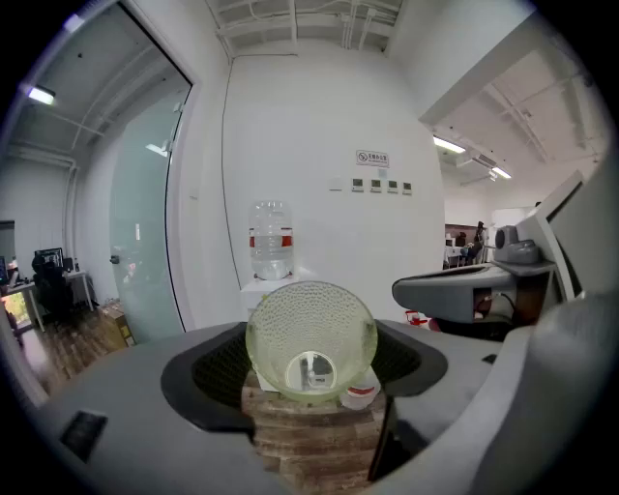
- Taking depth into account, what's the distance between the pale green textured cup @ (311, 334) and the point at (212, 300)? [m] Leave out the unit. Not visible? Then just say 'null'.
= 1.249
